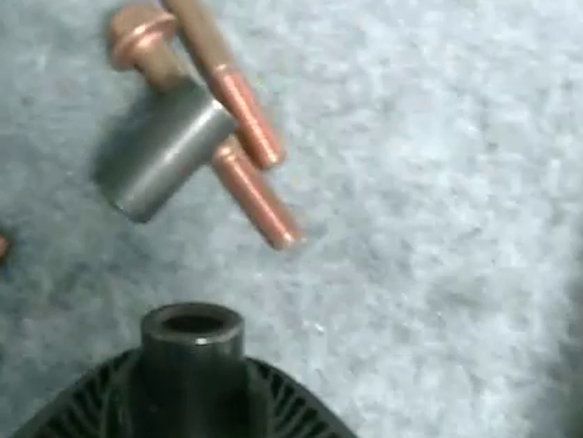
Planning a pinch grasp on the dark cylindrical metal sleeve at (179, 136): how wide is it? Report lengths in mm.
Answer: Something like 16 millimeters.
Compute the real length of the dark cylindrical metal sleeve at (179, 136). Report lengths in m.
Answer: That's around 0.034 meters.
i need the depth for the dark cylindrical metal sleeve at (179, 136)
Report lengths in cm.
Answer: The depth is 14.7 centimeters.
